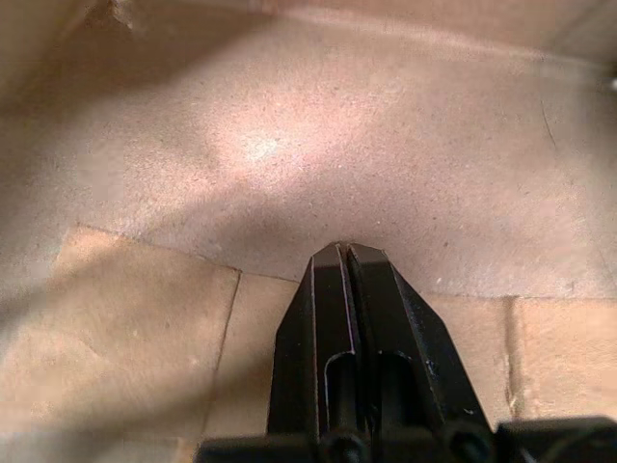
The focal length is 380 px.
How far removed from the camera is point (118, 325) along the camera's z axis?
0.092m

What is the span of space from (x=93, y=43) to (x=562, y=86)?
148 mm

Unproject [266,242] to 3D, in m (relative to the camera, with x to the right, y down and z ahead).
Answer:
(-0.010, 0.003, 0.104)

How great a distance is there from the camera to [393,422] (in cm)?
6.1

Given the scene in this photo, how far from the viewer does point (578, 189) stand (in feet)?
0.384

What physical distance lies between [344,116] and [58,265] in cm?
8.8

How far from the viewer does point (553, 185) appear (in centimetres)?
11.7

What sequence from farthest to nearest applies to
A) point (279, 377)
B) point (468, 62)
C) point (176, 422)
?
point (468, 62) → point (176, 422) → point (279, 377)

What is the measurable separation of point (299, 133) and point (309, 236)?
31 mm

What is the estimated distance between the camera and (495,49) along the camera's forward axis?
0.123 meters

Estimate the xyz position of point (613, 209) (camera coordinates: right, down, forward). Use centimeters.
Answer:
(9.6, -0.7, 11.6)

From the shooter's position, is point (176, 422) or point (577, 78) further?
point (577, 78)

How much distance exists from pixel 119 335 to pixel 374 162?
0.083 metres

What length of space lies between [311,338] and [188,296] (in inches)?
1.67

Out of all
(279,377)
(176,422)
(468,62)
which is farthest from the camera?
(468,62)

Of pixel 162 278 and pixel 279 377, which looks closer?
pixel 279 377

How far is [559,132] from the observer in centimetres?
12.1

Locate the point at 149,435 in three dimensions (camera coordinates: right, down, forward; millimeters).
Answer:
(-35, 46, 85)

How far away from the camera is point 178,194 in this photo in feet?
0.343

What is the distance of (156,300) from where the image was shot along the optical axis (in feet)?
0.313

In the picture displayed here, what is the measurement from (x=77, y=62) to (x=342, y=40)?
0.261 ft

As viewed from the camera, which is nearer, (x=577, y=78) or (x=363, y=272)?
(x=363, y=272)

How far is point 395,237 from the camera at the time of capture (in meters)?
0.109
